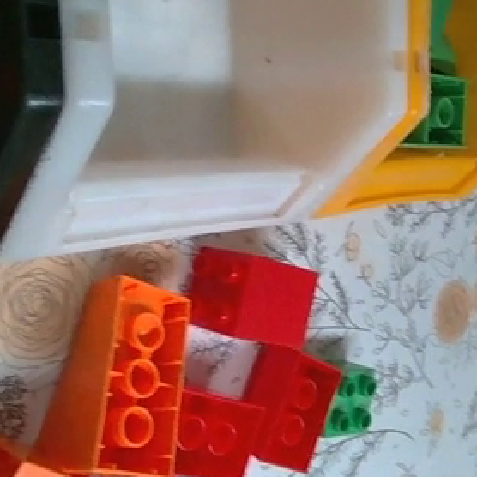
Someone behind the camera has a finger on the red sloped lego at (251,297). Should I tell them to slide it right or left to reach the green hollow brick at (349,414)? Right.
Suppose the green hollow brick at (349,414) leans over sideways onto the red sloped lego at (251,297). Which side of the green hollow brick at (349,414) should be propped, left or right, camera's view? Left.
